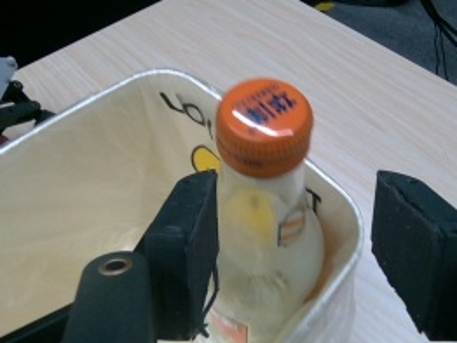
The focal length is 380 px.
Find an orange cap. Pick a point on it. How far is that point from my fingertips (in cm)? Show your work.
Where the fingertips would meet: at (292, 195), depth ≈ 11.2 cm
Orange cap: at (264, 110), depth ≈ 12.3 cm
Ahead = object depth - fingertip depth = 12.3 - 11.2 = 1.1 cm
Right of the fingertips ≈ -0.8 cm
Down from the fingertips ≈ -2.7 cm
Distance = √(ahead² + right² + down²) = √(1.1² + (-0.8)² + (-2.7)²) = 3.0 cm
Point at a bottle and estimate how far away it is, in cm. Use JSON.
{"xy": [253, 148], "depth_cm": 11.8}
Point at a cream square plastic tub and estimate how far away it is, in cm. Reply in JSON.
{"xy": [54, 204], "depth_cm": 22.0}
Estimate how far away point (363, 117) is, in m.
0.39
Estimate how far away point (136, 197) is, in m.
0.27
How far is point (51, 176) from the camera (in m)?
0.21
